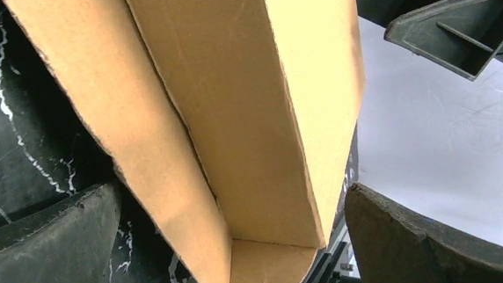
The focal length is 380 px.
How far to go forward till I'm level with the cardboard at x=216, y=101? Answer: Roughly 1.3 inches.
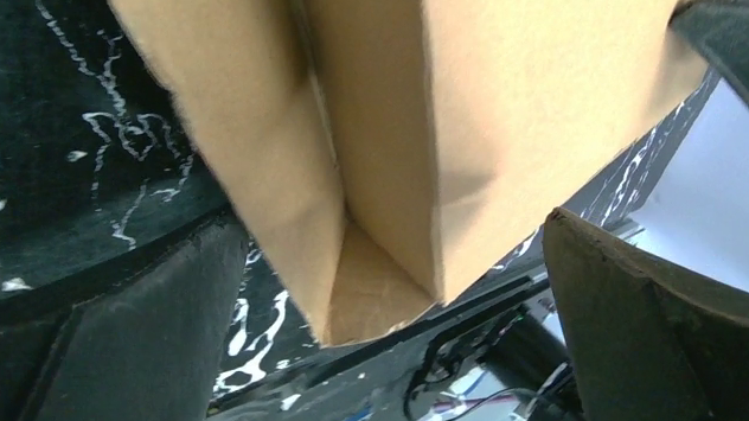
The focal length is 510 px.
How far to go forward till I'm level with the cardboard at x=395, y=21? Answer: Roughly 0.3 inches.
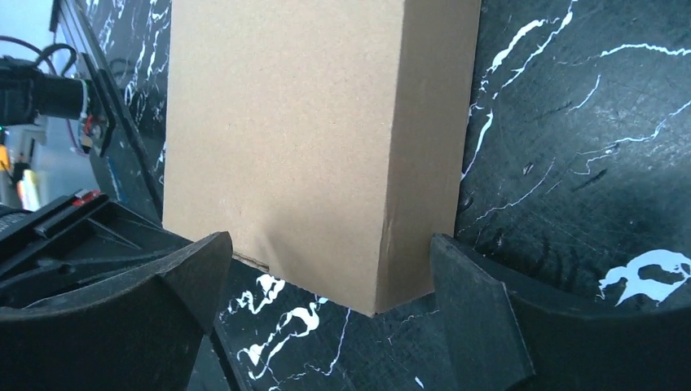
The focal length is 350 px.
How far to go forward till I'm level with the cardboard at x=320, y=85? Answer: Roughly 1.8 inches.
